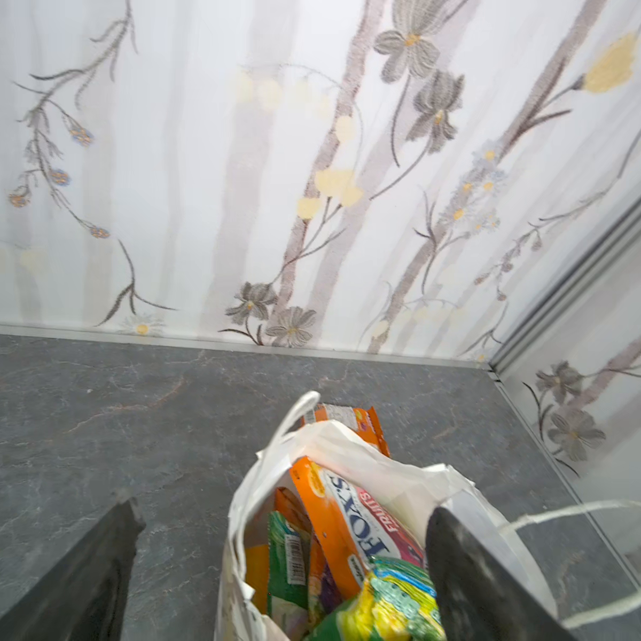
Q1. What forward advance puts the fingertips level with the green packet at (x=289, y=541)?
A) 2.9 inches B) 5.6 inches C) 1.5 inches
A1. B) 5.6 inches

Q2. Which way, up or down in its own camera frame, should the end effector shift to point directly at the green packet at (x=289, y=541)?
A) up B) down
A2. B) down

